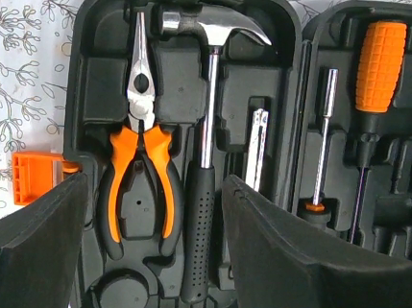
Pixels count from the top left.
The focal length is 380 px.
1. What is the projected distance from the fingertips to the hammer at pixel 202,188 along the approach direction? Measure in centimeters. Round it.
about 5 cm
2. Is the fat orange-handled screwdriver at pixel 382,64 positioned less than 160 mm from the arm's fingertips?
no
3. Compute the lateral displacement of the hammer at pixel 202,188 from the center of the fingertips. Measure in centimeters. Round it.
3 cm to the right
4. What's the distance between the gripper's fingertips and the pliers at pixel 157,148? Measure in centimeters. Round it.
about 9 cm
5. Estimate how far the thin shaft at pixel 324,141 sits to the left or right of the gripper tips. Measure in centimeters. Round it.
12 cm to the right
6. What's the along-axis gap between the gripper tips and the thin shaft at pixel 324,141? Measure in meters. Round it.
about 0.08 m
